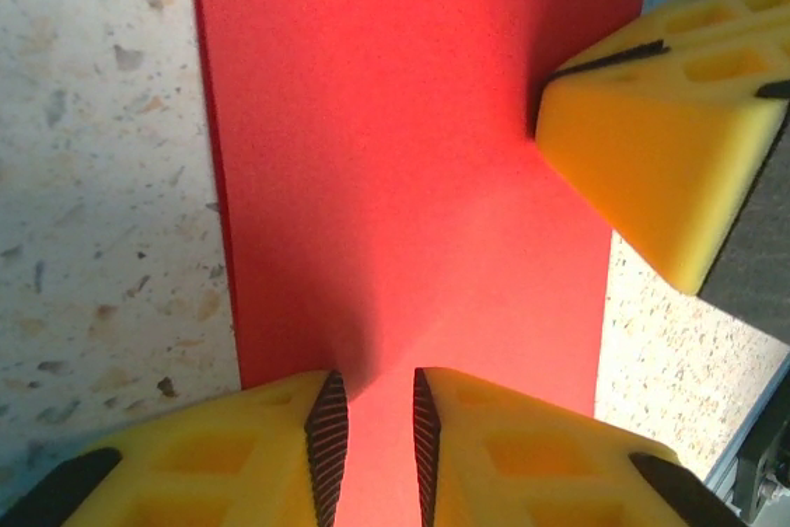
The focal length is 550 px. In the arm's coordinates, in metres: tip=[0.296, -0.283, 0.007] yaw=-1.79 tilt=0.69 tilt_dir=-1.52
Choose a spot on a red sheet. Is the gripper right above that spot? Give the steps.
Red sheet: at (387, 3)
Where the gripper would land: (359, 383)
Gap right in the picture ≈ 0.005 m
Gap up in the picture ≈ 0.062 m
Picture right, in the arm's axes = (cos(yaw), sin(yaw)) = (cos(-1.79), sin(-1.79)) = (-0.217, -0.976)
Picture up, in the arm's axes = (-sin(yaw), cos(yaw)) = (0.976, -0.217)
Move = gap right × picture right + gap up × picture up = 0.005 × (-0.217, -0.976) + 0.062 × (0.976, -0.217) = (0.059, -0.018) m
Target = tip + move = (0.296, -0.283) + (0.059, -0.018) = (0.355, -0.301) m
Distance to move = √(0.059² + (-0.018)²) = 0.062 m
Lined up (within 0.02 m)? 0.062 ≥ 0.02, so no
